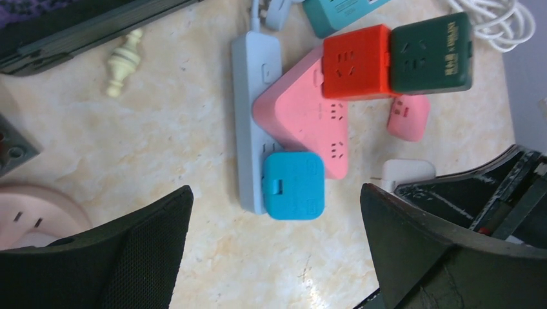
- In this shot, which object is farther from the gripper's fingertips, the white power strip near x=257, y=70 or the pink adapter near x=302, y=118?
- the white power strip
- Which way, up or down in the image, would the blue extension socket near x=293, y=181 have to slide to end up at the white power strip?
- up
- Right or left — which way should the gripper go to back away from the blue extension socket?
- left
